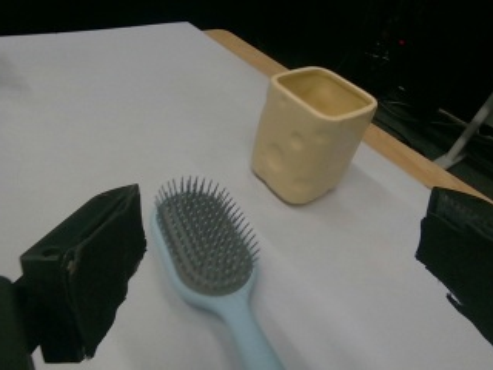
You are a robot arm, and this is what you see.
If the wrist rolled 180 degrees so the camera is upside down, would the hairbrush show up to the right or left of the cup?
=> Right.
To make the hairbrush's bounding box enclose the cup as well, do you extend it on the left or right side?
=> Right.
